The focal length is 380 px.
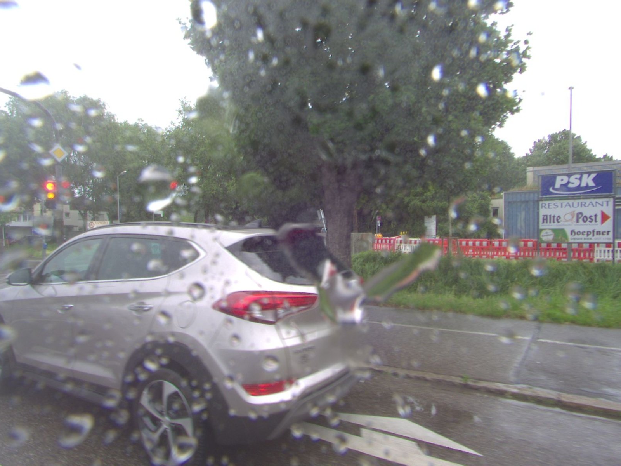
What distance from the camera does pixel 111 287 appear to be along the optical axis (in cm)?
289

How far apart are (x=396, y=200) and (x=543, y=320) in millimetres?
3986

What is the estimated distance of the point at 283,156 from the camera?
9.21 meters

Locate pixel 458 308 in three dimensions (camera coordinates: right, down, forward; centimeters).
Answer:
(287, 142, 752)

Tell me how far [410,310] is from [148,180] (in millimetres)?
39650

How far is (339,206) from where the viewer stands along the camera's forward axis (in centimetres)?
876

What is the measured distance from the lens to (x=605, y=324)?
6215 millimetres

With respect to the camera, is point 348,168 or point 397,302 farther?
point 348,168

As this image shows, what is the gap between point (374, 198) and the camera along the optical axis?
9487 mm

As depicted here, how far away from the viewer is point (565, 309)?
6.95m

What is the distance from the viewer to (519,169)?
210 ft

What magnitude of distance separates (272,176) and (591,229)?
1118 cm

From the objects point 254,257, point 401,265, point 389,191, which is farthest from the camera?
point 401,265

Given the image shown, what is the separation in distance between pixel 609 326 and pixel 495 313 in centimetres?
160

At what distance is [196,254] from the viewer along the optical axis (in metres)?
2.54

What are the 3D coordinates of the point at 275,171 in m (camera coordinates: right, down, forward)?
(-0.78, -1.31, 8.51)

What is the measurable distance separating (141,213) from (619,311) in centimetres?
4276

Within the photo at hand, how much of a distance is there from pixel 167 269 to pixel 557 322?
655 centimetres

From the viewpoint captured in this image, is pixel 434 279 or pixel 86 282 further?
pixel 434 279

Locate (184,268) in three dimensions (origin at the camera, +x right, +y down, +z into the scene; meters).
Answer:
(-0.85, 0.23, 2.53)

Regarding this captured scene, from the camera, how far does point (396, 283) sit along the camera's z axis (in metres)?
14.1

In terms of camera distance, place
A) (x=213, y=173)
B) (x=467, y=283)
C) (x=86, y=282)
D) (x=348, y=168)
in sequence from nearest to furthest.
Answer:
(x=86, y=282), (x=348, y=168), (x=467, y=283), (x=213, y=173)
